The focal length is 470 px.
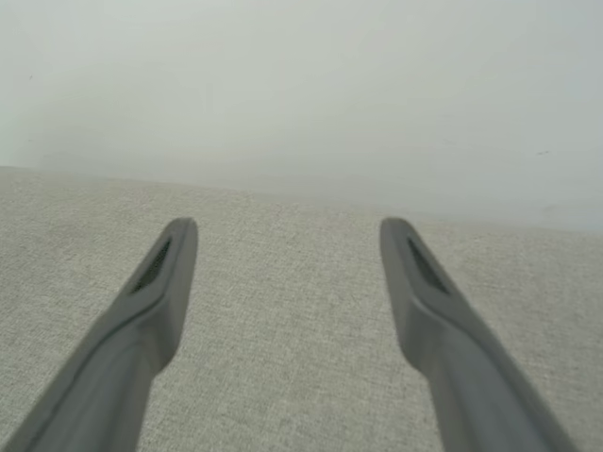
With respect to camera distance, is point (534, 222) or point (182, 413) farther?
point (534, 222)

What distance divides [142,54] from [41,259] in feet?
1.140

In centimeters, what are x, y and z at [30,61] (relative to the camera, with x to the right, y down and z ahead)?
(-39.8, -24.2, 64.3)

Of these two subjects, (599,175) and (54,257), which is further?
(599,175)

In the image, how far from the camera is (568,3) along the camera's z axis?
0.399 m

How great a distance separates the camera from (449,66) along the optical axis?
46.0cm

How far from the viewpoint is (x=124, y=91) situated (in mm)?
612

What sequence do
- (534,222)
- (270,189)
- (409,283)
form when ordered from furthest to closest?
(270,189) > (534,222) > (409,283)

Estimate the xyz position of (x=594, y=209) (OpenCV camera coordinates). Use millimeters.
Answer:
(307, -17, 489)

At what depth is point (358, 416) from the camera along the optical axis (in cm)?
21.1

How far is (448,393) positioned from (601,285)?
10.16 inches

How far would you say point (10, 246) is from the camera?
343mm

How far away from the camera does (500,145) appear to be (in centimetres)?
48.5

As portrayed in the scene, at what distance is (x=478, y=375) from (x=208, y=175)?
59.9cm

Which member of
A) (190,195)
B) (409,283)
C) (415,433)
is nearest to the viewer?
(409,283)

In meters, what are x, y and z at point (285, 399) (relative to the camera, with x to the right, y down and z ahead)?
(-0.008, 0.081, 0.219)

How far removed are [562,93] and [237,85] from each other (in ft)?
1.141

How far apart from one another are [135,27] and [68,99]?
0.182 meters

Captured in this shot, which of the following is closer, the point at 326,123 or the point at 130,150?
the point at 326,123

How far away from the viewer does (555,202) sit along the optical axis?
49.9 centimetres

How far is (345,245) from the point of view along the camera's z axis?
1.066ft

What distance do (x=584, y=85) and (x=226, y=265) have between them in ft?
1.224

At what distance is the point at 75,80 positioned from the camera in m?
0.634
